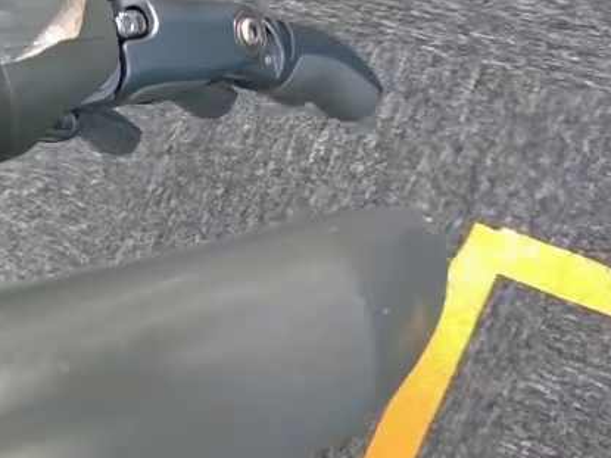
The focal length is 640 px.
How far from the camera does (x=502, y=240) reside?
0.392m

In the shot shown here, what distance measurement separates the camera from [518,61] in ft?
1.343

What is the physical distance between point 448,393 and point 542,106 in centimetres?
18.0

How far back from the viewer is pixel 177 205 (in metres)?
0.421

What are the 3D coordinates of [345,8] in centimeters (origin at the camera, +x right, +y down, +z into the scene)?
(2.4, -14.4, 43.0)

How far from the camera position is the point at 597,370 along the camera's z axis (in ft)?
1.223

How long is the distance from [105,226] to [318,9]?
0.671 feet

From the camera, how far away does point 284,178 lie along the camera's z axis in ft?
1.363

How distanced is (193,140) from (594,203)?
0.248 metres

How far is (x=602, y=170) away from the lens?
39.1cm

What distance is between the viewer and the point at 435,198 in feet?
1.314

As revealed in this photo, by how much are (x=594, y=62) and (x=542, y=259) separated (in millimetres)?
122

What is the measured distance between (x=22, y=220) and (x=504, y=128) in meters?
0.328

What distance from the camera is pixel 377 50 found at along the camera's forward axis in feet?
1.387

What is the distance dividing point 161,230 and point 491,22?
0.246m

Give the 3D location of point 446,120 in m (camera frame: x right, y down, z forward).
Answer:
(0.085, -0.067, 0.409)

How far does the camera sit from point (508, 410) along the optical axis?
1.228 ft

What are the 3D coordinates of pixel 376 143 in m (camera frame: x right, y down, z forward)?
(0.043, -0.053, 0.412)
